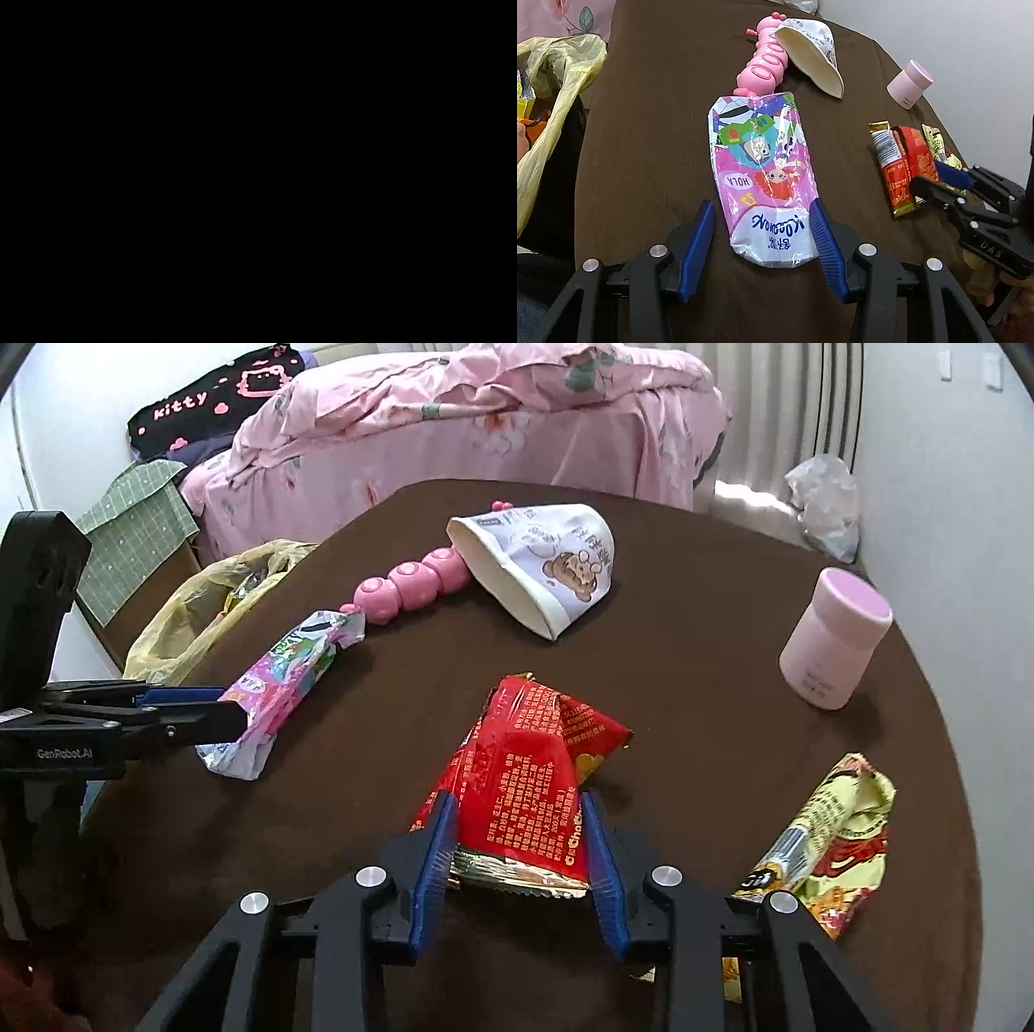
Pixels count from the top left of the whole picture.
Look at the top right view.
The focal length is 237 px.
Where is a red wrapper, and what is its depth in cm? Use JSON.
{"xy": [902, 165], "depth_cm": 17.7}
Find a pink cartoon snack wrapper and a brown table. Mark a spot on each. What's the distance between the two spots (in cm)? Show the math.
Pink cartoon snack wrapper: pixel (764, 165), depth ≈ 13.3 cm
Brown table: pixel (655, 96), depth ≈ 16.0 cm
Difference across the image ≈ 9.3 cm
Depth difference = 16.0 - 13.3 = 2.7 cm
Total distance = √(difference across the image² + depth difference²) = √(9.3² + 2.7²) = 9.7 cm
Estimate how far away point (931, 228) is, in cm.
18.6
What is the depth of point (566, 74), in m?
0.14
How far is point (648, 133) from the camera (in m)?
0.14
